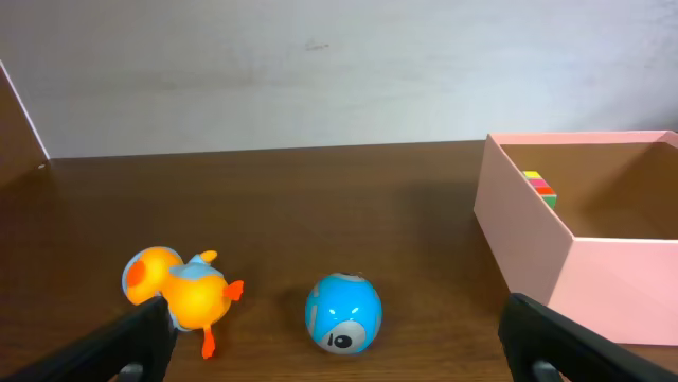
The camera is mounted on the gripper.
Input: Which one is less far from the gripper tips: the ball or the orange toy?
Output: The ball.
